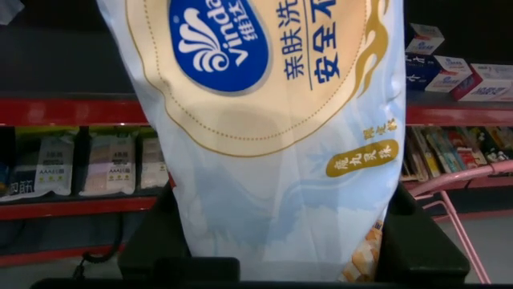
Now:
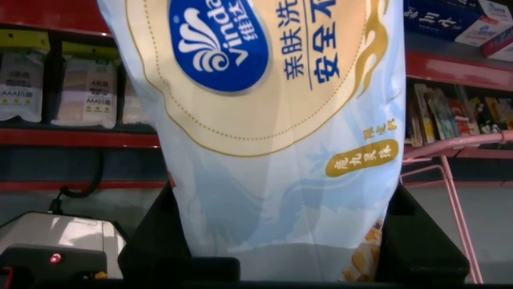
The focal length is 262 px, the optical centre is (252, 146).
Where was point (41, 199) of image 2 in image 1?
[66, 267]
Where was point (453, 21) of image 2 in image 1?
[417, 76]
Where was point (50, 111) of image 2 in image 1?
[78, 184]
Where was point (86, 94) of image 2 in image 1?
[109, 165]
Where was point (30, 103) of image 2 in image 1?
[62, 178]
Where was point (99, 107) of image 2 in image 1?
[120, 176]
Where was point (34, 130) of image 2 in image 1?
[63, 202]
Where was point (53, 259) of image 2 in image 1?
out of view
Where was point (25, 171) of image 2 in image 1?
[51, 240]
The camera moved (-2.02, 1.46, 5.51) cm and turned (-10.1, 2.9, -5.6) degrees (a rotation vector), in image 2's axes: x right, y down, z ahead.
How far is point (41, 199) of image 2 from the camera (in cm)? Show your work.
In image 1: (66, 267)
Lens distortion: small
Without the rotation = (66, 267) rotated by (10.1, -2.9, 5.6) degrees = (48, 200)
Disparity in x = 48 - 41 = 7 px, too small to triangulate
Depth ≈ 95.4 cm
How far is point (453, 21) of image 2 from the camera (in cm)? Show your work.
In image 1: (417, 76)
Lens distortion: small
Without the rotation = (417, 76) rotated by (10.1, -2.9, 5.6) degrees = (416, 44)
Disparity in x = 416 - 453 = -37 px
Pixels from centre = 416 - 252 = 164 px
Depth = (focal length × move right - pixels from centre × move ahead) / disparity = (262 × (-2.02) - 164 × 5.51) / (-37) = (-529.24 - 903.64) / (-37) = -1432.88 / (-37) = 38.7 cm
